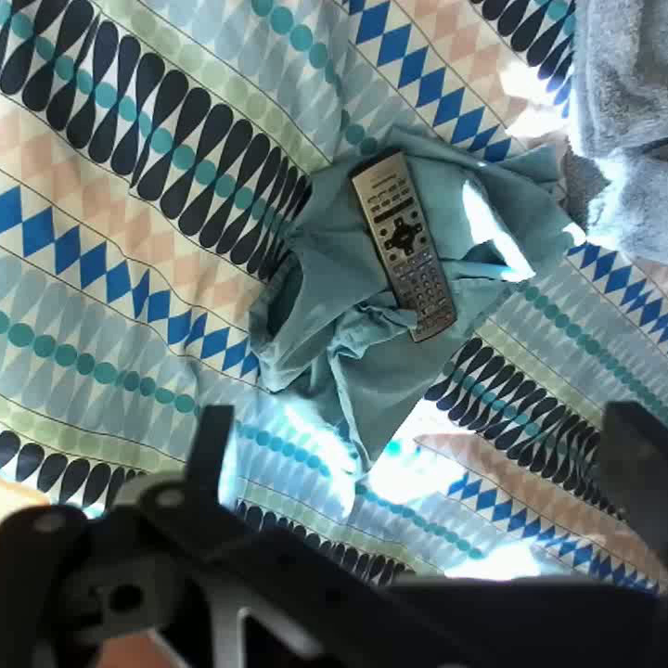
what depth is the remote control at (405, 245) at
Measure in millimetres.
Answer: 623 millimetres
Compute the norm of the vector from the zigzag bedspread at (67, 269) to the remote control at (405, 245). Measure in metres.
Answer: 0.297 metres
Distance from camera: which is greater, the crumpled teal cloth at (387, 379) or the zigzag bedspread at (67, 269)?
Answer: the crumpled teal cloth
